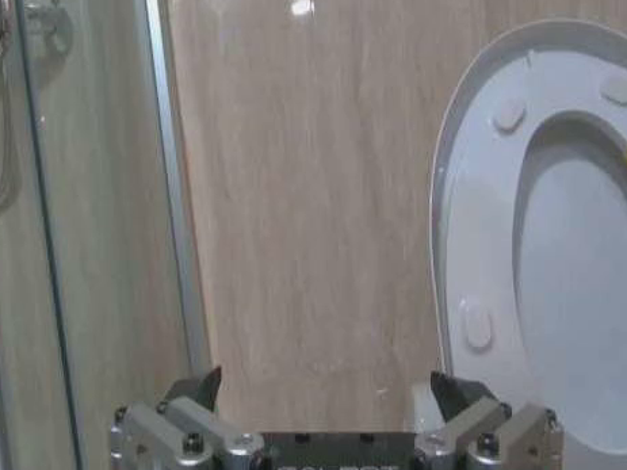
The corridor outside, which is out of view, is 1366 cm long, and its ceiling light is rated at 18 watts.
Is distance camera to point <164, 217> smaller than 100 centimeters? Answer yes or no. Yes.
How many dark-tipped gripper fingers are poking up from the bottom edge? There are two gripper fingers.
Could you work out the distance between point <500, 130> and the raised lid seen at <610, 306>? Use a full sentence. A string stretched from point <500, 130> to the raised lid seen at <610, 306> would measure 21.0 centimeters.
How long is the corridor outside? 1366 cm
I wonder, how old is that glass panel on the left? Can't tell from the photo.
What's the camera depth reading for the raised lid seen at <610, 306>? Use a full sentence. Seen from the camera, the raised lid seen at <610, 306> lies at a depth of 54.0 centimeters.
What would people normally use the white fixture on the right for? It's a toilet, used for getting rid of human waste.
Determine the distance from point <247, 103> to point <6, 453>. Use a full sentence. A straight line from point <247, 103> to point <6, 453> would be 59.2 centimeters long.
